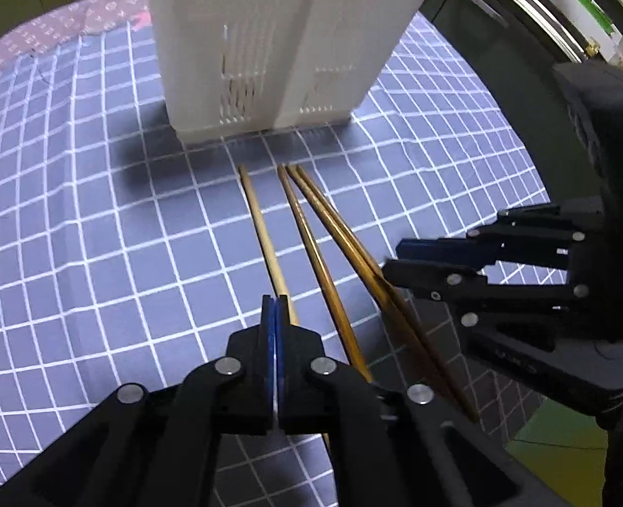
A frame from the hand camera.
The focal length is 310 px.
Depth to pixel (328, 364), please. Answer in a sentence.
Pixel (328, 364) appears at a camera distance of 85 mm.
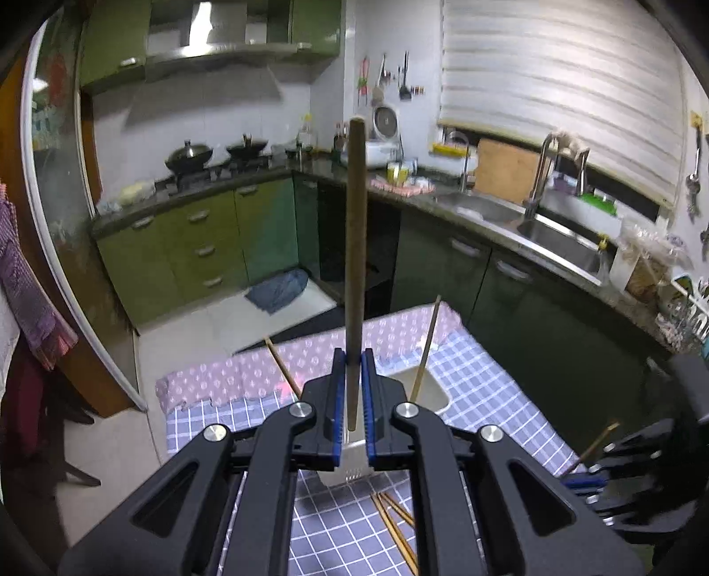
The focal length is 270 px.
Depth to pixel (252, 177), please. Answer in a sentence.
Pixel (252, 177) appears at a camera distance of 1430 mm.
